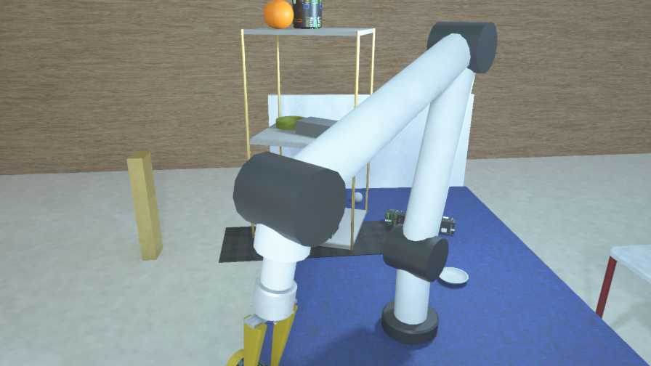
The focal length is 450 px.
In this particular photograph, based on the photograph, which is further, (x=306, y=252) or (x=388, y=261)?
(x=388, y=261)

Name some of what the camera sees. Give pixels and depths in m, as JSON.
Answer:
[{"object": "bowl", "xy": [453, 276], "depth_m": 1.194}]

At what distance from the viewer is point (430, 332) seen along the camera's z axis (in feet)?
3.106

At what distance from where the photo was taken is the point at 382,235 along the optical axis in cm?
141.6

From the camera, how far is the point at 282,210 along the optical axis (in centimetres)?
49.1

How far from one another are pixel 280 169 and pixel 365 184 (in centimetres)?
137.2

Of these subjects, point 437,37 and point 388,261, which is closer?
point 437,37

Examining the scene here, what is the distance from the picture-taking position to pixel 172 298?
221.9 cm

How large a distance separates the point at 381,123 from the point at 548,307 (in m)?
0.743

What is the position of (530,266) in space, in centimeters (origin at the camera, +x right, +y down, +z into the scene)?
(57.0, 23.3, 124.9)

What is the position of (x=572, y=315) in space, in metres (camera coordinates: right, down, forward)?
(0.574, 0.308, 1.046)

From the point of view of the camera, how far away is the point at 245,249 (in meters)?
1.328

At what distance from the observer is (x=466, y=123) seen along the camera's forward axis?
180.9cm

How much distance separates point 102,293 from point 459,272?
1.848m

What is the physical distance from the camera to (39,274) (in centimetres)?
242.3

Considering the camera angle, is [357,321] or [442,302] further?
[442,302]

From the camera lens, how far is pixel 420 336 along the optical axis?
939 mm

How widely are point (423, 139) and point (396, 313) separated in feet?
1.246
